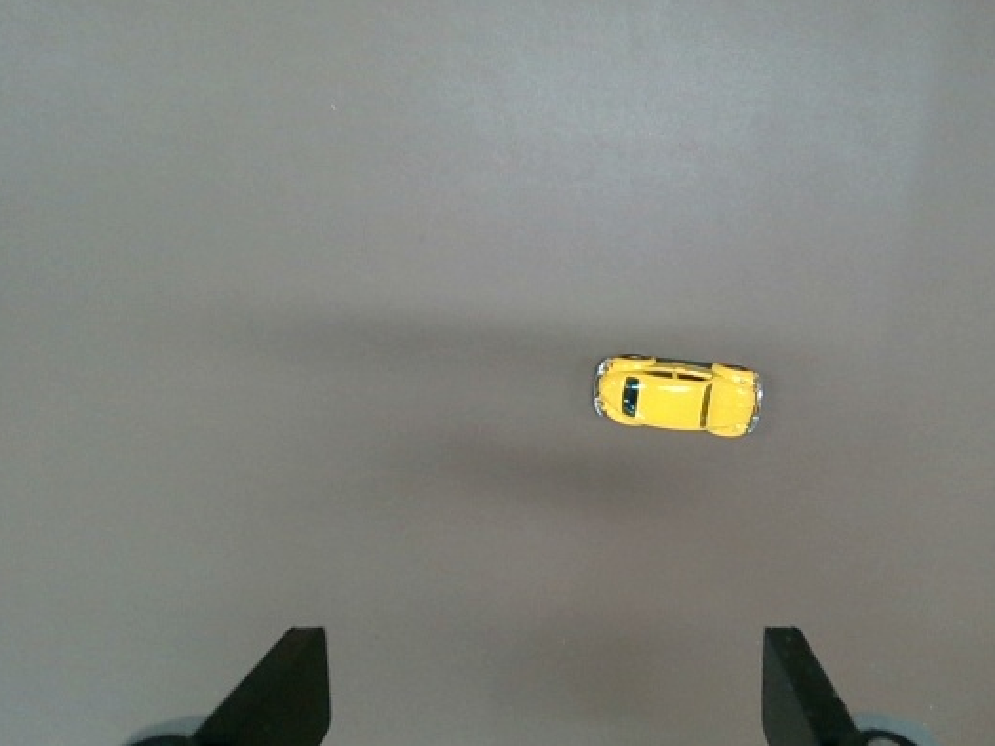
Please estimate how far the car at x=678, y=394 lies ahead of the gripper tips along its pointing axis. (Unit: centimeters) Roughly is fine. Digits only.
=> 32
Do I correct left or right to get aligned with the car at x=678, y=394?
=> right
